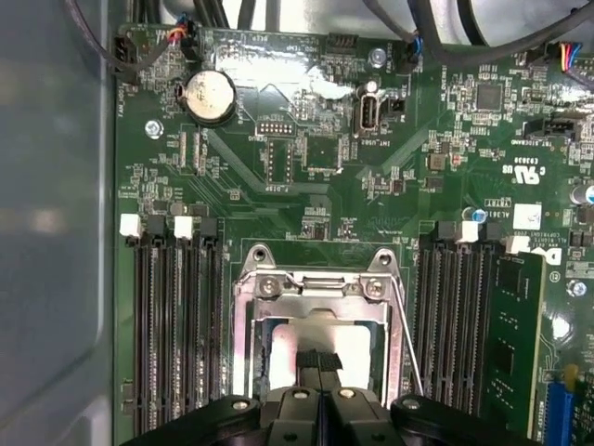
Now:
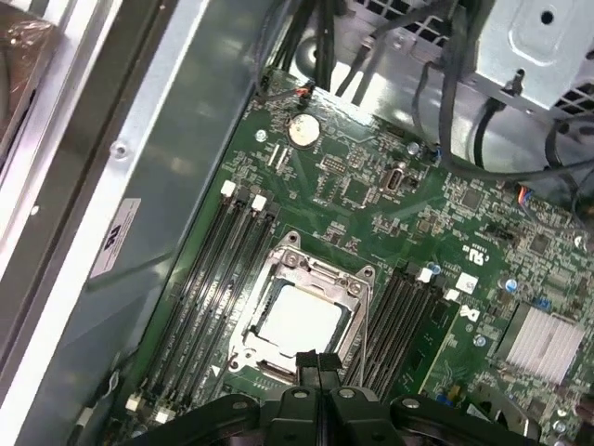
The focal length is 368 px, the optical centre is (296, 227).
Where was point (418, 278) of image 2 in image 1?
[459, 240]
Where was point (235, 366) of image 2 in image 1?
out of view
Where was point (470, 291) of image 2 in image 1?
[536, 226]
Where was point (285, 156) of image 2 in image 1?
[200, 144]
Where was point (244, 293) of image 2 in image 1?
[224, 358]
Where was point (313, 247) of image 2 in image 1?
[293, 256]
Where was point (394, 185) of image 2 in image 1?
[372, 120]
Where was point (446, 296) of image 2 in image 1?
[512, 250]
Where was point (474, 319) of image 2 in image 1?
[557, 261]
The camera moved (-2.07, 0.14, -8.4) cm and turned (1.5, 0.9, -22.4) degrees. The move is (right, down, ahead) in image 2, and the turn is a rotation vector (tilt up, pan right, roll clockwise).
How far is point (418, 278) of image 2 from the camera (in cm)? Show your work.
Same point in image 1: (459, 240)
Lens distortion: small
With the camera's turn undone = (459, 240) rotated by (-1.5, -0.9, 22.4) degrees = (434, 309)
Shift in y = 309 - 278 = 31 px
Pixels from centre = 309 - 227 = 82 px
Depth = (focal length · move down - pixels from centre · move ahead) / shift = (368 · 0.14 - 82 · (-8.4)) / 31 = (51.52 - (-688.8)) / 31 = 740.32 / 31 = 23.9 cm
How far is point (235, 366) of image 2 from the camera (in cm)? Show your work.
Same point in image 1: out of view, so can't triangulate
Estimated depth ≈ 25.0 cm
